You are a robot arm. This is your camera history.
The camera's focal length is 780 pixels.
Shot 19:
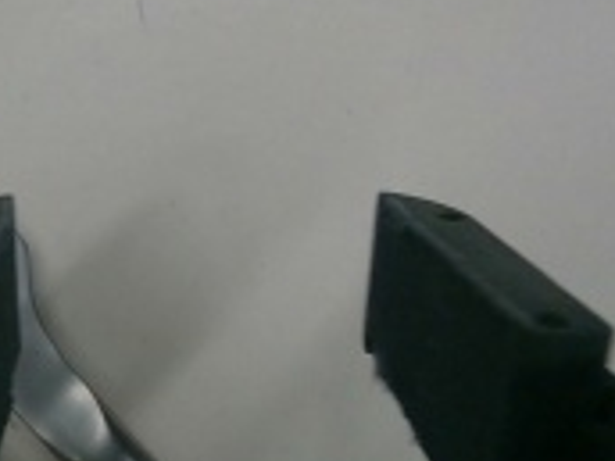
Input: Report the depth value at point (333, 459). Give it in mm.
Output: 142 mm from the camera.
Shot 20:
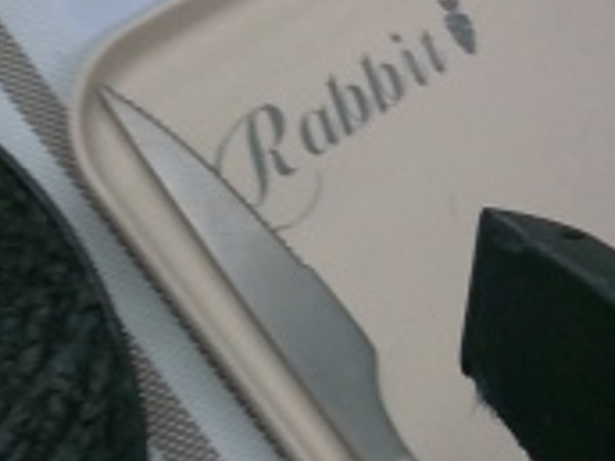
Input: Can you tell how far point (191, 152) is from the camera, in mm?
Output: Around 206 mm.
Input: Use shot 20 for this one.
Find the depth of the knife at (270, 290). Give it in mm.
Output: 200 mm or so.
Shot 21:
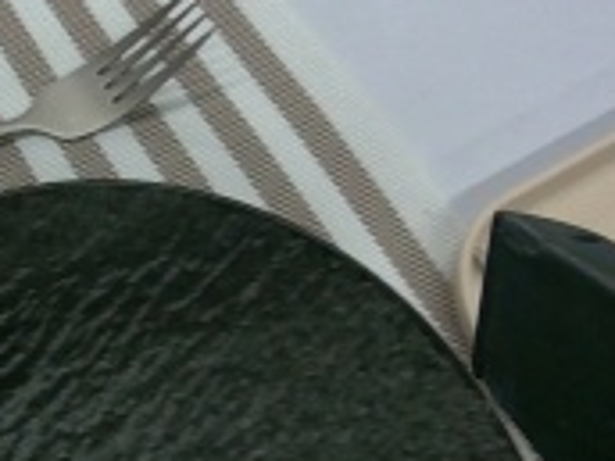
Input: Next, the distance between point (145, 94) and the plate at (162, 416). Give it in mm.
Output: approx 106 mm
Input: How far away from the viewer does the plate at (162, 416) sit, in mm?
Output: Depth: 198 mm.
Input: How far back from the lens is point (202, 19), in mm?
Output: Looks like 263 mm.
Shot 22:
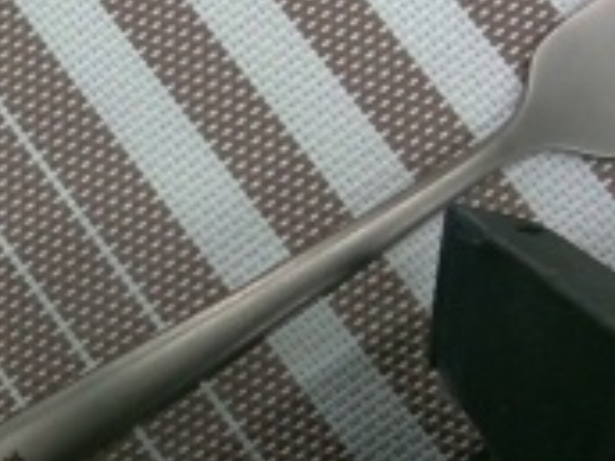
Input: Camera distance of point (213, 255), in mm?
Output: Estimated at 125 mm.
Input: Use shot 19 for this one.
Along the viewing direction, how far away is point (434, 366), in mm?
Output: 91 mm, roughly.
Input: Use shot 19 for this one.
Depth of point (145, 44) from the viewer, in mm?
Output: 142 mm.
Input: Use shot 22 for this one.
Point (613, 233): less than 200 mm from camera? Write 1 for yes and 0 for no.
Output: 1
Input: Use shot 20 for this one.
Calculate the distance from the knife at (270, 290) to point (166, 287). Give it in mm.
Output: Just about 27 mm.
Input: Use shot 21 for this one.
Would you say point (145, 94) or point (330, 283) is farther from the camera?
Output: Point (145, 94) sits farther back.
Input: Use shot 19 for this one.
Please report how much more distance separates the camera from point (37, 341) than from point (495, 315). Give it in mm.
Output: Roughly 45 mm farther from the camera.
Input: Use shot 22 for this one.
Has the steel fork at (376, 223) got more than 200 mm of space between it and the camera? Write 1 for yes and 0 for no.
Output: 0
